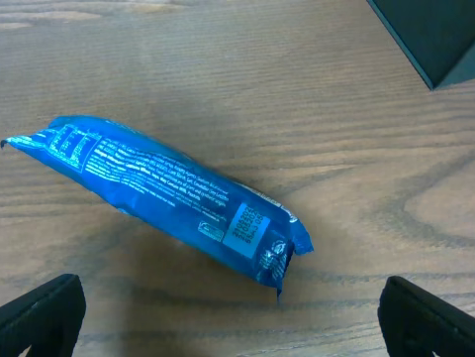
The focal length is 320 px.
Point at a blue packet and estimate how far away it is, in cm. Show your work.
Pixel: (145, 178)
Edges: (48, 127), (291, 254)
Apparent span = sqrt((291 - 48)^2 + (254 - 127)^2) = 274 px
Physical span ≈ 15.5 cm
Distance = focal length * physical span / apparent span = 320 * 15.5 / 274 = 18.1 cm
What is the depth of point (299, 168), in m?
0.221
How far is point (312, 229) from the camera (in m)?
0.203
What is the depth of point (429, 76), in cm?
25.1
